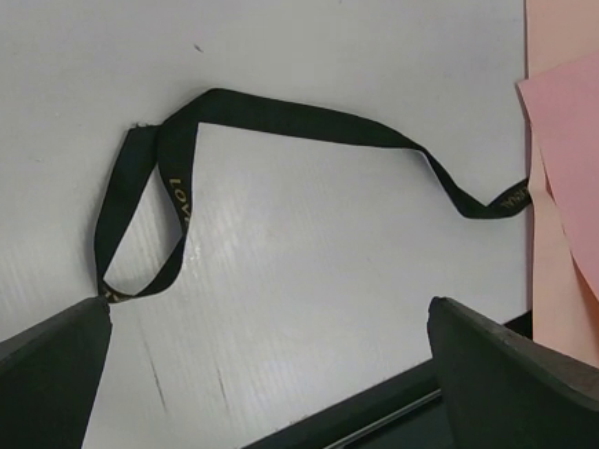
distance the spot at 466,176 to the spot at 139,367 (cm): 32
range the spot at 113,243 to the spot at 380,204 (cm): 21
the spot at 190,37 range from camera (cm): 36
